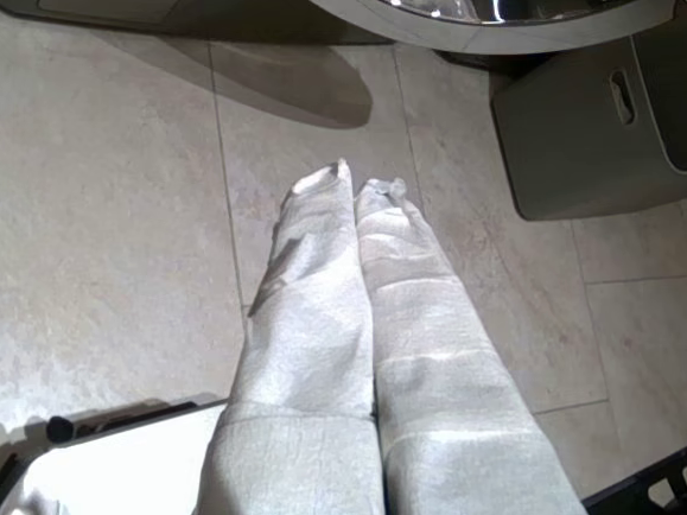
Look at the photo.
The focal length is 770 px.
Query: camera to the point at <647, 204> distance pls
Use centimetres. Digits only.
Result: 142
Query: What's the distance from my viewpoint to the point at <10, 144> (centimetres)? Digits only.
Result: 92
Query: Estimate how far the point at <605, 324> lies from the point at <675, 372> in the physical scene. Use centimetres. Digits only.
Result: 19
Query: What's the length of the vector from the point at <554, 68> to the point at <561, 7> (centimetres)? Digits only.
Result: 51
Query: So how far away from us is the point at <675, 372> in this picture (centimetres)? Digits only.
Result: 150
Query: ok so the point at <561, 7> and the point at <554, 68>, which one is further away from the camera in this shot
Result: point at <554, 68>
